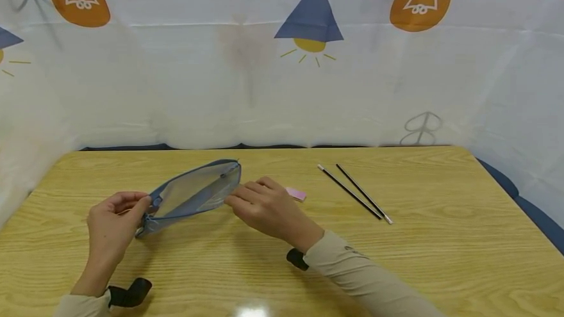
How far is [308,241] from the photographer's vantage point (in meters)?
0.41

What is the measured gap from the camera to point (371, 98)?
0.67m

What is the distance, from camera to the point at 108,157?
2.262 ft

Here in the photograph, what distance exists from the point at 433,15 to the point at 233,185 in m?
0.51

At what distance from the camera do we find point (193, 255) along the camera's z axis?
513 millimetres

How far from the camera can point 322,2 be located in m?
0.50

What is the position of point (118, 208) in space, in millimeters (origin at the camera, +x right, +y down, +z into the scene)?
(-248, 85, 443)

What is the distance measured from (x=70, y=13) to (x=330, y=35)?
0.47m

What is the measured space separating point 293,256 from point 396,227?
21.7 cm

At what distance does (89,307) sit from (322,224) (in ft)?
1.24

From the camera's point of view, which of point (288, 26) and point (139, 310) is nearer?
point (139, 310)

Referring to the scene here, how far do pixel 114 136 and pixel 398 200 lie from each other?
67.2cm

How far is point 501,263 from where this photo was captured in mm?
514

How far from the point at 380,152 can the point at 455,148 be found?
0.18 meters

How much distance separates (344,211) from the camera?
1.943ft

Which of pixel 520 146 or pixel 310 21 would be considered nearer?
pixel 310 21

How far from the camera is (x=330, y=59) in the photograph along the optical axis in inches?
22.97

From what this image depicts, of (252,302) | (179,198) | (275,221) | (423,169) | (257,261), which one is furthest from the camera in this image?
(423,169)

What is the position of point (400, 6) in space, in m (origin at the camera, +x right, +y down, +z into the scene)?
(0.217, -0.310, 0.529)

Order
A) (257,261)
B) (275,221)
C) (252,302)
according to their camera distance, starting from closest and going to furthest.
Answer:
(275,221), (252,302), (257,261)

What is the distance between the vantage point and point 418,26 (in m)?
0.55

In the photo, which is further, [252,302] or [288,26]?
[288,26]

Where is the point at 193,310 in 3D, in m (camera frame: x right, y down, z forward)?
(-0.131, 0.249, 0.444)
